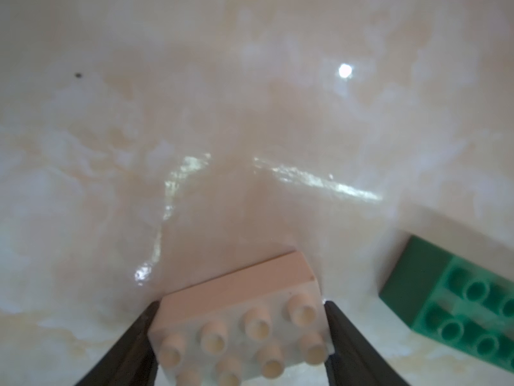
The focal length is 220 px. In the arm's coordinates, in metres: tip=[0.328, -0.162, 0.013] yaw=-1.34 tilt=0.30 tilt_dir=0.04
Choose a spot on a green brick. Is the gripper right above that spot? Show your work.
Green brick: at (478, 314)
Going straight down, the gripper lands at: (242, 306)
Gap right in the picture ≈ 0.087 m
Gap up in the picture ≈ 0.007 m, after correcting for the viewing angle (in raw pixels, the point is below the landing spot)
Picture right, in the arm's axes = (cos(yaw), sin(yaw)) = (cos(-1.34), sin(-1.34)) = (0.229, -0.973)
Picture up, in the arm's axes = (-sin(yaw), cos(yaw)) = (0.973, 0.229)
Move = gap right × picture right + gap up × picture up = 0.087 × (0.229, -0.973) + 0.007 × (0.973, 0.229) = (0.027, -0.083) m
New position = tip + move = (0.328, -0.162) + (0.027, -0.083) = (0.355, -0.245) m
Length of the move = √(0.027² + (-0.083)²) = 0.087 m
Lined up (within 0.02 m)? 0.087 ≥ 0.02, so no
